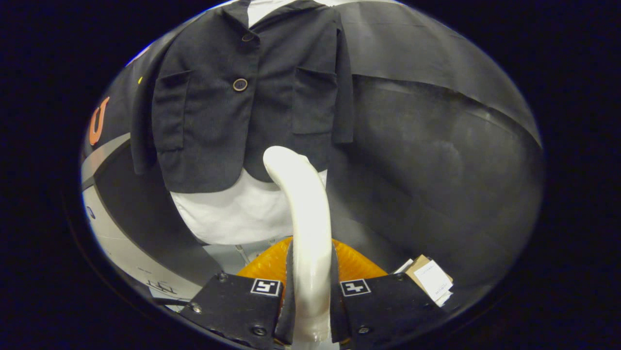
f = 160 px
Query: Depth estimate for pixel x=318, y=271, please.
Result: About 8cm.
Query: What's nearer the camera in this picture, pixel x=212, y=169 or pixel x=275, y=135?
Result: Pixel x=212, y=169.
Query: For this photo, is pixel x=290, y=266 or pixel x=282, y=127 closer to the camera?
Result: Pixel x=290, y=266.
Query: depth from camera for pixel x=250, y=171
Result: About 22cm.
Query: Say how far pixel x=275, y=135 is from pixel x=244, y=140.
Result: About 5cm.
Query: How far does the camera sit from pixel x=244, y=140?
Result: About 20cm.
